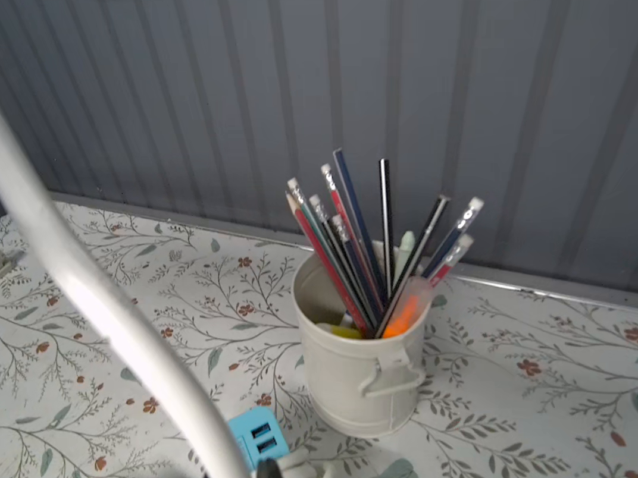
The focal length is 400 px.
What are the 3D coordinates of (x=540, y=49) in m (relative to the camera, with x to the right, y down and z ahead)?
(0.160, -0.132, 0.342)

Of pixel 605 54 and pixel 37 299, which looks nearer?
pixel 605 54

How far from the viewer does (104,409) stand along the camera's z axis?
34.6cm

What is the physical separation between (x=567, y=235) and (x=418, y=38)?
0.724 ft

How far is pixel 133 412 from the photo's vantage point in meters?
0.343

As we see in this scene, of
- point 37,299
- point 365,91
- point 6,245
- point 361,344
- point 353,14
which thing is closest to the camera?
point 361,344

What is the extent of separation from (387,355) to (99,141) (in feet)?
1.824

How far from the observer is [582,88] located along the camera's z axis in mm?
349

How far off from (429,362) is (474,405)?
4.6cm

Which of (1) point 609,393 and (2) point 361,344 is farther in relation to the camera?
(1) point 609,393

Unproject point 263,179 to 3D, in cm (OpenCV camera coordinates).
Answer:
(-7.6, -7.1, 51.4)

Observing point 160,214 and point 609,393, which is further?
point 160,214

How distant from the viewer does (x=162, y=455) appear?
0.313 meters

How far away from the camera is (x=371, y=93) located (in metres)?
0.402

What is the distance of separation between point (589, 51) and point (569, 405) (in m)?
0.242

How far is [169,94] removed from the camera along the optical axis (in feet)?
1.598

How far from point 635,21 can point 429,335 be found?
0.255 m

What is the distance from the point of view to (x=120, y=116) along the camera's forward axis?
0.540m

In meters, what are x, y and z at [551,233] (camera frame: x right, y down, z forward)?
(0.213, -0.003, 0.426)

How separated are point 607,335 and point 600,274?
0.074 meters

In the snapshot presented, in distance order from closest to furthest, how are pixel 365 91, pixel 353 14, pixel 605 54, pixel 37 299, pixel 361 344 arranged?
pixel 361 344 < pixel 605 54 < pixel 353 14 < pixel 365 91 < pixel 37 299

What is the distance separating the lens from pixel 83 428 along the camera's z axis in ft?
1.092

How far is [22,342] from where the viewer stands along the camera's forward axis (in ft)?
1.357
